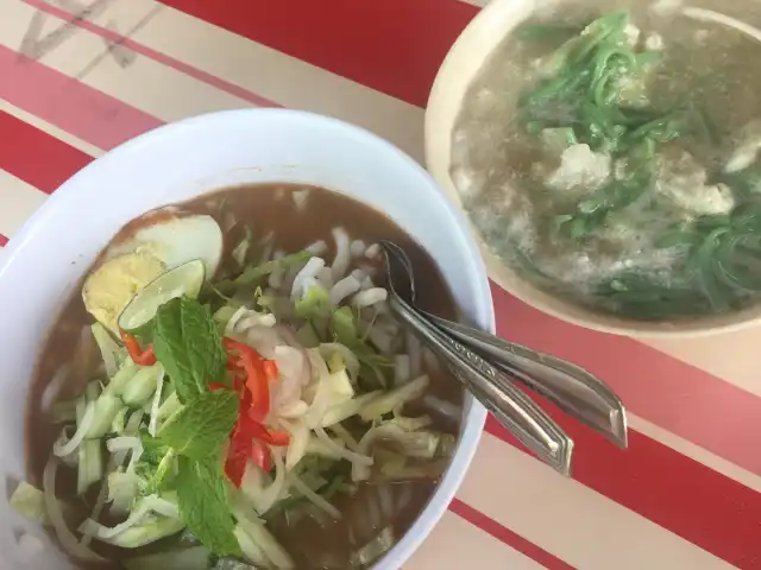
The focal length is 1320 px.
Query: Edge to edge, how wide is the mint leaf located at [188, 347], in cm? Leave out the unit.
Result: 2.5
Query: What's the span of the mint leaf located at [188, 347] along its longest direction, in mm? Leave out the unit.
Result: 37
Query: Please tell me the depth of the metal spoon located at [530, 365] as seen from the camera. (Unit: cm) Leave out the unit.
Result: 48.1
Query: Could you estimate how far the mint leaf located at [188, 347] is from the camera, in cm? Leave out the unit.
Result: 49.5
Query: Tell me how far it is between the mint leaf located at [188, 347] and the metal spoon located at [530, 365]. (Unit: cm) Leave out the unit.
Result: 12.8
